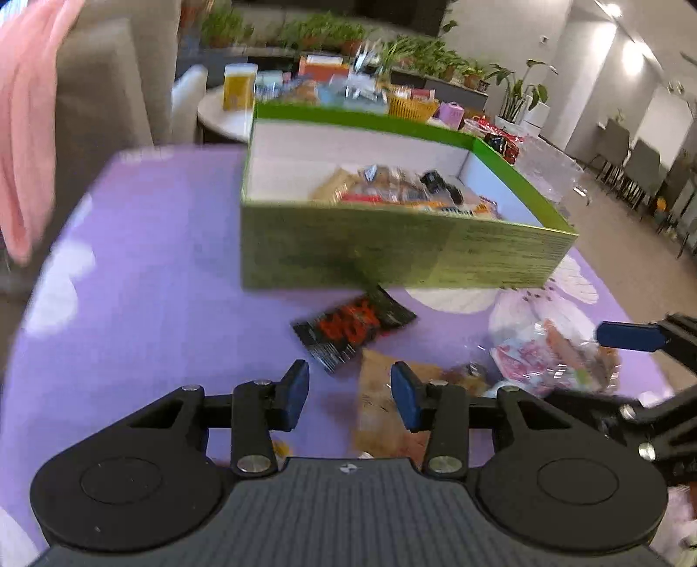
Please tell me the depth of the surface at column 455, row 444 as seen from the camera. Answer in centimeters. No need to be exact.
7 centimeters
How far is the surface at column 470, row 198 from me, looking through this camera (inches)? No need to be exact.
10 inches
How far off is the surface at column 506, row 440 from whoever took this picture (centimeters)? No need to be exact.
7 centimeters
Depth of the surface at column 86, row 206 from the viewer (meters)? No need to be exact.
0.24 meters
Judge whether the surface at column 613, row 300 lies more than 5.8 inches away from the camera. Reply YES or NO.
YES
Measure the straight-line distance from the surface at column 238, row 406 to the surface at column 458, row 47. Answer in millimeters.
3095 millimeters
